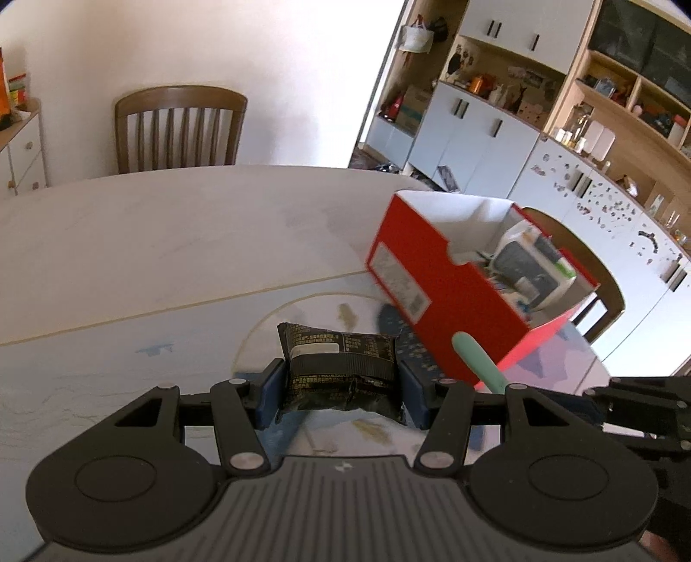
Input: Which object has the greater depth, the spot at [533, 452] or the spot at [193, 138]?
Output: the spot at [193, 138]
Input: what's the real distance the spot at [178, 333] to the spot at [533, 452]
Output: 28.3 cm
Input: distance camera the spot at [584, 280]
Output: 39.3 cm
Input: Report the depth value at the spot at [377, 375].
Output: 12.9 cm
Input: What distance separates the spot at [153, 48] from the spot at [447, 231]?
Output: 101.6 cm
